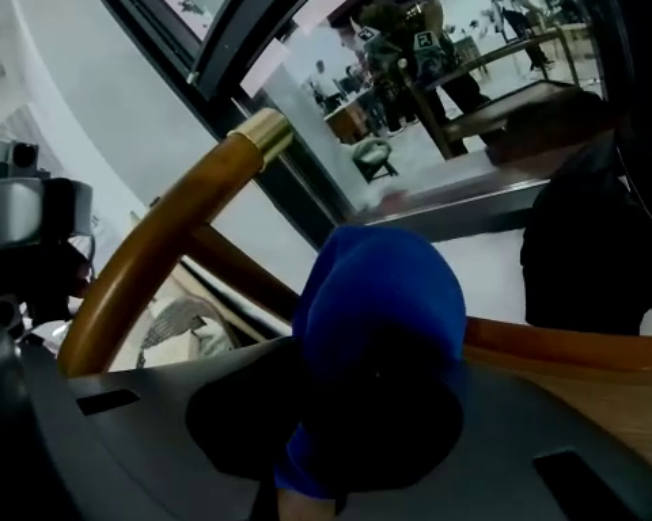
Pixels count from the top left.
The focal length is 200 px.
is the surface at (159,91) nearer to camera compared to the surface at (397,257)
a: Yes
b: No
b: No

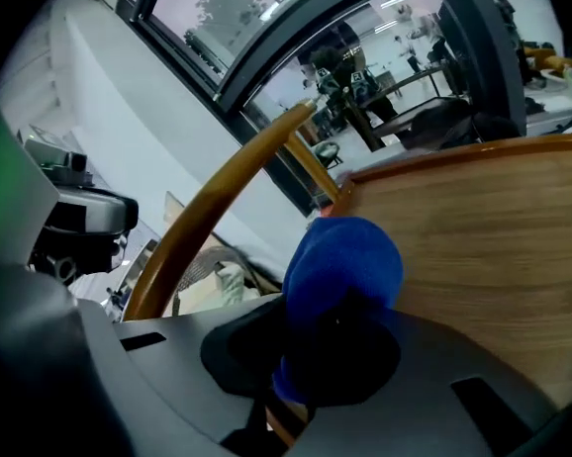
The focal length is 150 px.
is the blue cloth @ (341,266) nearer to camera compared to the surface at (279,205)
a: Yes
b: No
a: Yes

